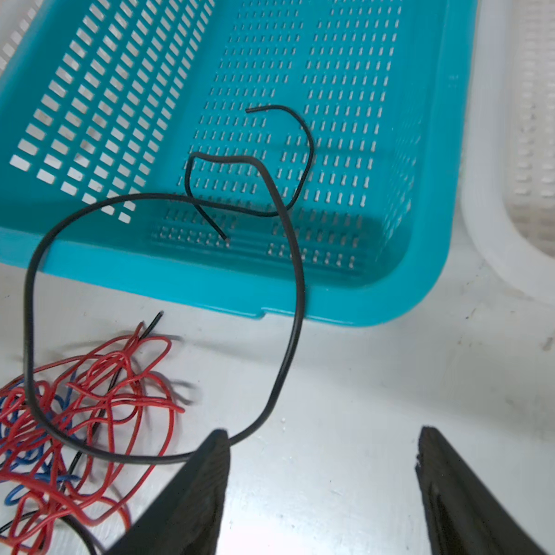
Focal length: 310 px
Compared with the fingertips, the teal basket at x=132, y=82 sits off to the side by 16cm to the left.
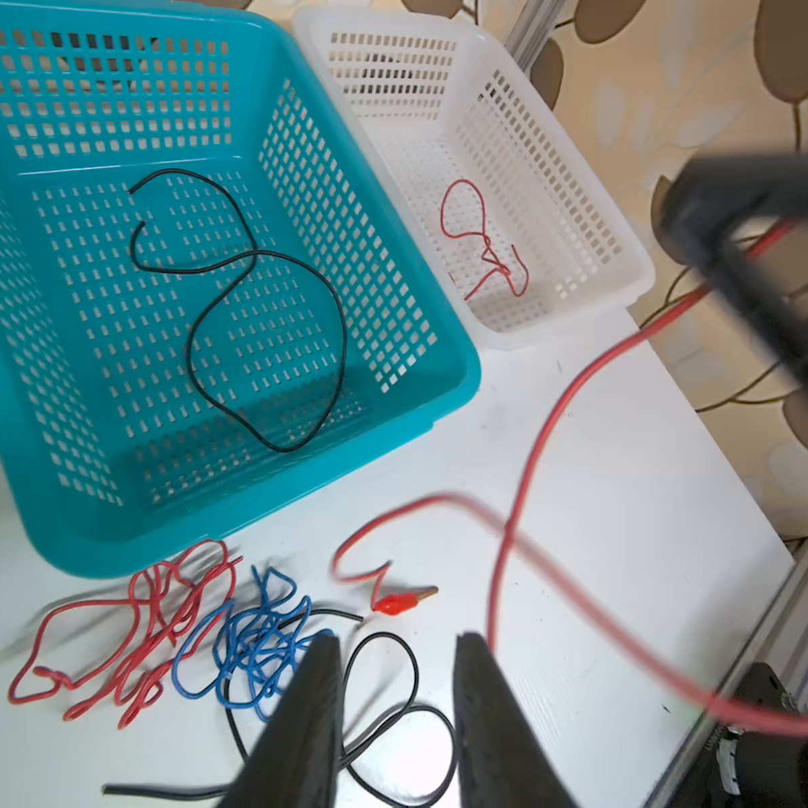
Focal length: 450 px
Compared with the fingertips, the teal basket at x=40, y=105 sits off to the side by 26cm to the left.
